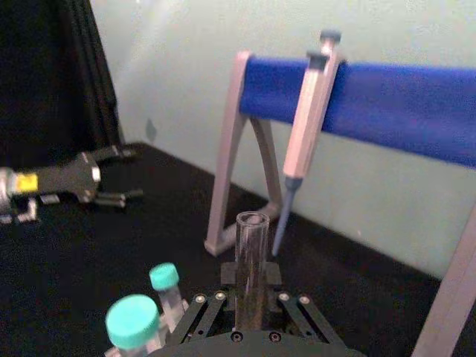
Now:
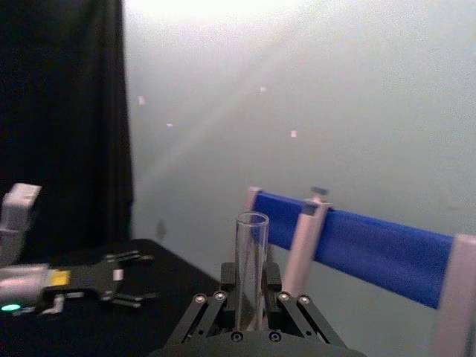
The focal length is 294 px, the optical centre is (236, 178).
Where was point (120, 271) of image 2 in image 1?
[99, 170]
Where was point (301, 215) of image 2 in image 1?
[307, 74]
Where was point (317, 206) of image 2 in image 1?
[327, 58]
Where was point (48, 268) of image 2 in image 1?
[11, 171]
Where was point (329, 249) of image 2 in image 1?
[341, 116]
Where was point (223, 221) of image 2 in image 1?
[214, 110]
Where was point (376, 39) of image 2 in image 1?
out of view
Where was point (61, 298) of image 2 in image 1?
[34, 202]
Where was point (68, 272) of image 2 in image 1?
[36, 175]
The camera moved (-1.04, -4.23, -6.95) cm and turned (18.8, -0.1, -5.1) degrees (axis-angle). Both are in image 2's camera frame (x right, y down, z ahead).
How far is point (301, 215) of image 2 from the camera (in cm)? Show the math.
Same point in image 1: (307, 74)
Lens distortion: small
Without the rotation = (307, 74) rotated by (-18.8, 0.1, 5.1) degrees = (308, 181)
Parallax in y = 181 - 215 = -34 px
Pixels from centre = 181 - 178 = 3 px
Depth = (focal length * move down - pixels from centre * move ahead) / parallax = (294 * (-4.23) - 3 * (-6.95)) / (-34) = (-1243.62 - (-20.85)) / (-34) = -1222.77 / (-34) = 36.0 cm
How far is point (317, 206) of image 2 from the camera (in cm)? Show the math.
Same point in image 1: (327, 58)
Lens distortion: small
Without the rotation = (327, 58) rotated by (-18.8, 0.1, 5.1) degrees = (327, 168)
Parallax in y = 168 - 206 = -38 px
Pixels from centre = 168 - 178 = -10 px
Depth = (focal length * move down - pixels from centre * move ahead) / parallax = (294 * (-4.23) - (-10) * (-6.95)) / (-38) = (-1243.62 - 69.5) / (-38) = -1313.12 / (-38) = 34.6 cm
